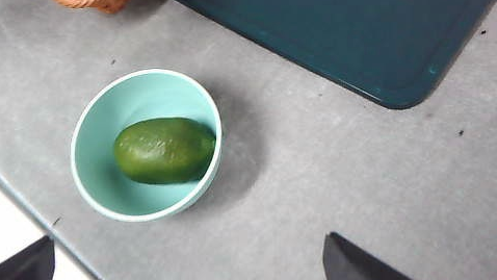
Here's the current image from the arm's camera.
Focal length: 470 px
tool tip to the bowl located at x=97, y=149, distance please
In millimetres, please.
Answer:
268 mm
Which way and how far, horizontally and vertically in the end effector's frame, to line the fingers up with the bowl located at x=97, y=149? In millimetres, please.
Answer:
75 mm left / 75 mm down
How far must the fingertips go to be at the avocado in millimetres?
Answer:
225 mm
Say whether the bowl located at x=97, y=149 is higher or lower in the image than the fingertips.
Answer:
higher
